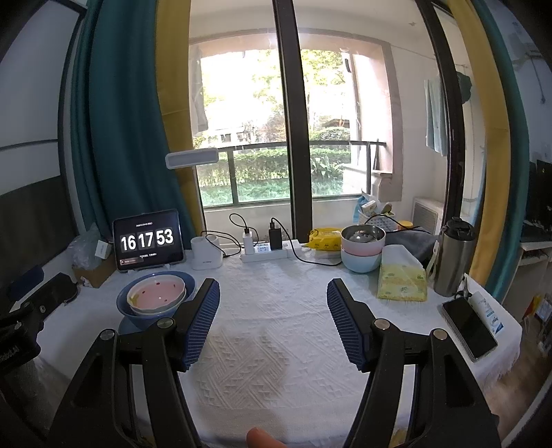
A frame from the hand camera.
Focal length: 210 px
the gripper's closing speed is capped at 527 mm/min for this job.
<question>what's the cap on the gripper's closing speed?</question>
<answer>the closing speed is capped at 527 mm/min.</answer>
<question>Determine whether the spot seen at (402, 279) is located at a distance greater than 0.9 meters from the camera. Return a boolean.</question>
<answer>false</answer>
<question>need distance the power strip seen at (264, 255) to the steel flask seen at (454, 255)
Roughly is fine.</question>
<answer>0.52 meters</answer>
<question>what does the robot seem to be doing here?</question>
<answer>handling bowls on a table</answer>
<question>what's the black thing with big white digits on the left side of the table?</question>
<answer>a digital clock display</answer>
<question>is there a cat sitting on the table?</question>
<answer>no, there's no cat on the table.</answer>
